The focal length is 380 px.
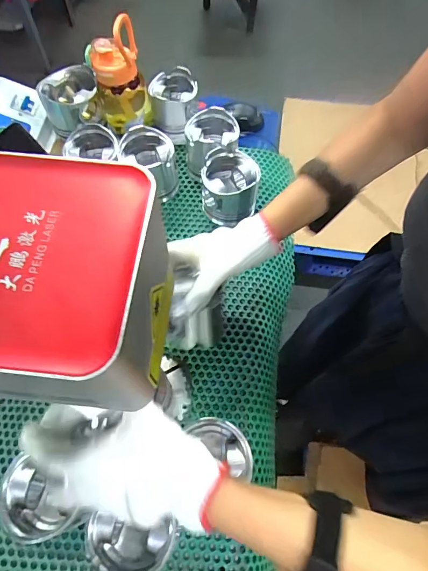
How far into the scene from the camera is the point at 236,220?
640 millimetres

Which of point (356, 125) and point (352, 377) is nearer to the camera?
point (356, 125)

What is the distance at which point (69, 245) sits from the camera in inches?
6.45

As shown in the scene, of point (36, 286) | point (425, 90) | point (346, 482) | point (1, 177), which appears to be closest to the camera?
point (36, 286)

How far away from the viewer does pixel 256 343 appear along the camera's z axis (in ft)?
1.844

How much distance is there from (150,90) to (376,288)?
0.538 m

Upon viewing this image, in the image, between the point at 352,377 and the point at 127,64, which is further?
the point at 127,64

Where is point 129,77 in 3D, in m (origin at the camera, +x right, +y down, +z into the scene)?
(-0.153, -0.375, 0.686)

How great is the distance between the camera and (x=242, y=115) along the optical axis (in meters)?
0.782

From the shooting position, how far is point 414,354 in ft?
1.300

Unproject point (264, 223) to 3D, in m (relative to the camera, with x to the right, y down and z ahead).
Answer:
(0.058, -0.070, 0.435)

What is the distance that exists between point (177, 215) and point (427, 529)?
1.778ft

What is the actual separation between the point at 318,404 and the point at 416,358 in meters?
0.339

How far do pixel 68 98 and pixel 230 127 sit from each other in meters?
0.361

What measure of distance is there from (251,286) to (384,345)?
222 millimetres

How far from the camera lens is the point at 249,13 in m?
2.200

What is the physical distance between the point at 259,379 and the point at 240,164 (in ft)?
1.140

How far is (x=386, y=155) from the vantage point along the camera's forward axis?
1.359 ft

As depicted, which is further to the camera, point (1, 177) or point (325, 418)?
point (325, 418)

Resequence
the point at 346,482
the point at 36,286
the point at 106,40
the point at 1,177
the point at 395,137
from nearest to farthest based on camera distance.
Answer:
the point at 36,286
the point at 1,177
the point at 395,137
the point at 106,40
the point at 346,482

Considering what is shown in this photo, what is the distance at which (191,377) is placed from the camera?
1.770 feet

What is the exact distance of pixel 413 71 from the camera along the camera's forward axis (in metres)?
0.349

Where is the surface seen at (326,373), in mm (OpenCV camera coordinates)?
(179, 141, 605)
